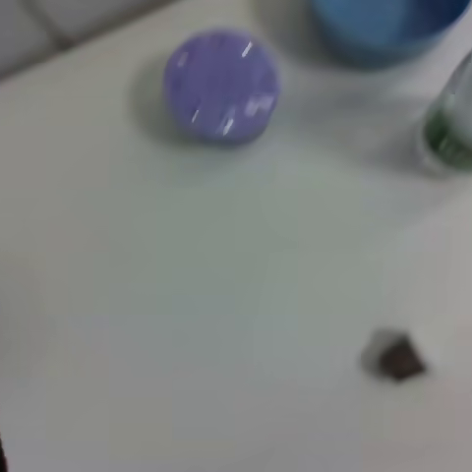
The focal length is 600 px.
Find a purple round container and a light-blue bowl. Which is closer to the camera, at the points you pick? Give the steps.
Purple round container: pixel (220, 86), depth ≈ 37.4 cm
Light-blue bowl: pixel (387, 24), depth ≈ 42.9 cm
Depths: 37.4 < 42.9
Answer: purple round container
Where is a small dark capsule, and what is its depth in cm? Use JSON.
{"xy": [399, 359], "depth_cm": 37.7}
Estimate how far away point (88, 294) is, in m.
0.418
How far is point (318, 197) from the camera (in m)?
0.419
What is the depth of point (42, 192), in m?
0.433
